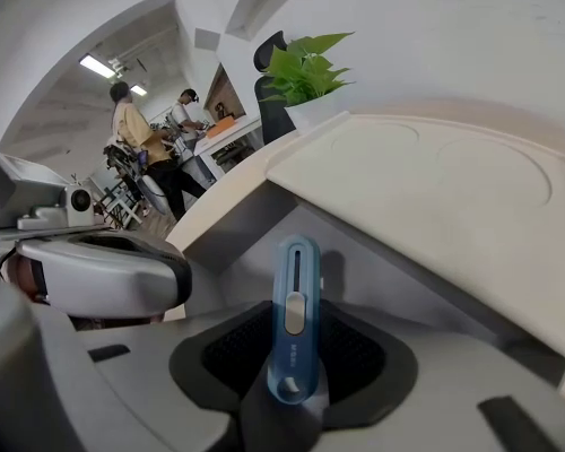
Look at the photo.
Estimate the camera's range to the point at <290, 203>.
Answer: 8.1 inches
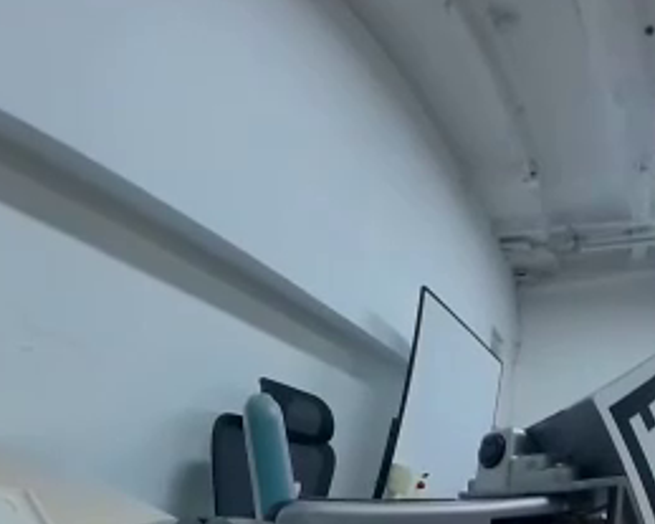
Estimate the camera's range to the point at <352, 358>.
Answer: 71.5 inches
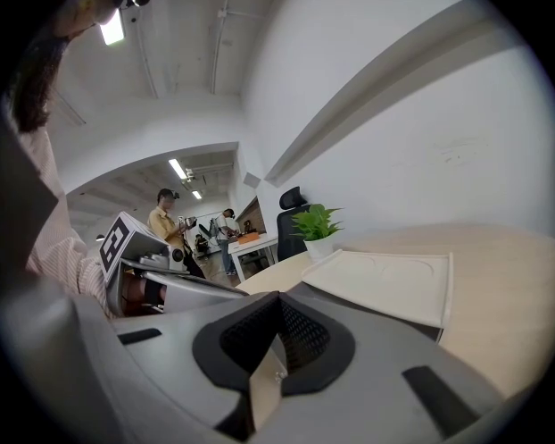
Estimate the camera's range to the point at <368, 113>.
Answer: 20.1 inches
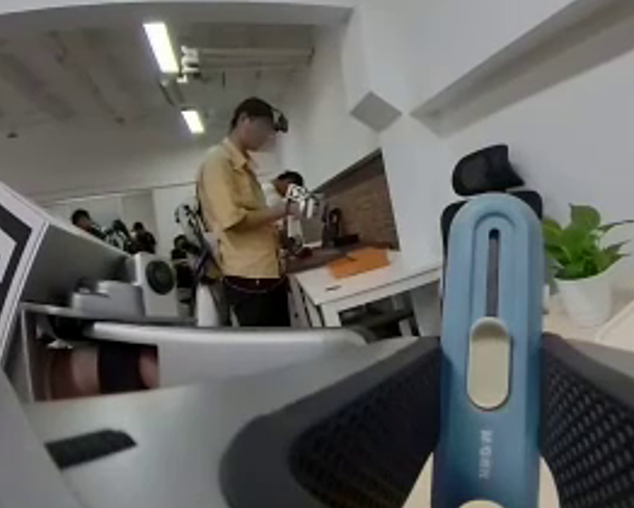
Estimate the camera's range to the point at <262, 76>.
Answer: 192.3 inches
